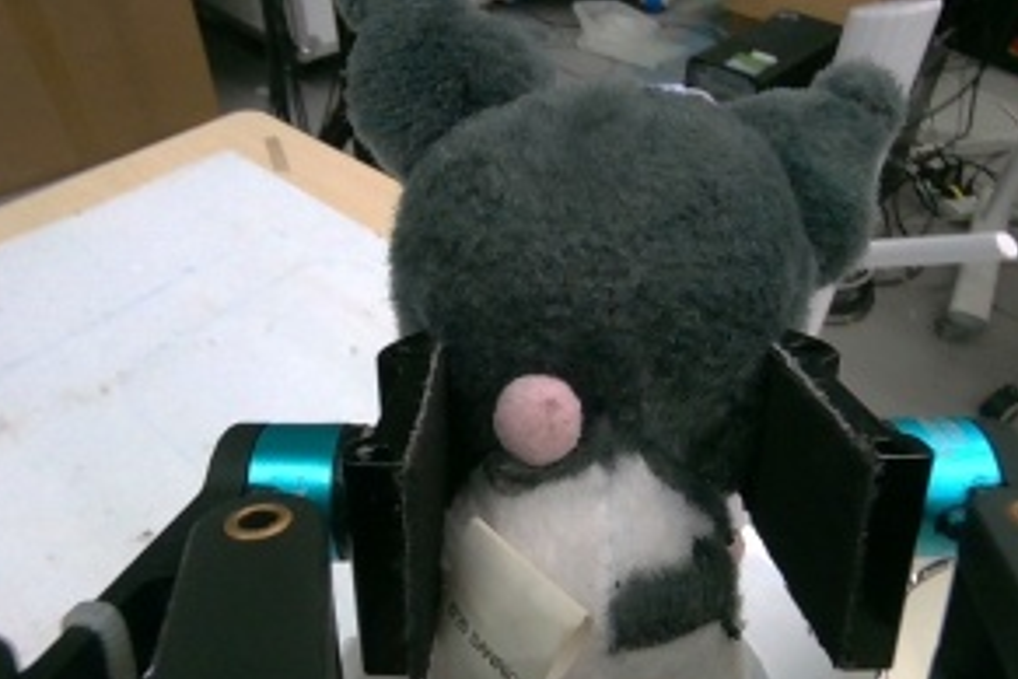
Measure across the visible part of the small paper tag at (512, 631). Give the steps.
Actual size ≈ 1.6 cm
Edge pixels: (440, 604), (574, 655)
Size in the image = √((574 - 440)² + (655 - 604)²) = 143 px
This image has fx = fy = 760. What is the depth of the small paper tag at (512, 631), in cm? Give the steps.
Distance from the camera = focal length · actual size / size in the image = 760 · 1.6 / 143 = 8.5 cm
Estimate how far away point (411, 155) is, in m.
0.110
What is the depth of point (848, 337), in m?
1.481
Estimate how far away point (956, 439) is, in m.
0.081
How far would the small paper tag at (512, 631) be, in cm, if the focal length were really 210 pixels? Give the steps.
Distance from the camera = focal length · actual size / size in the image = 210 · 1.6 / 143 = 2.3 cm
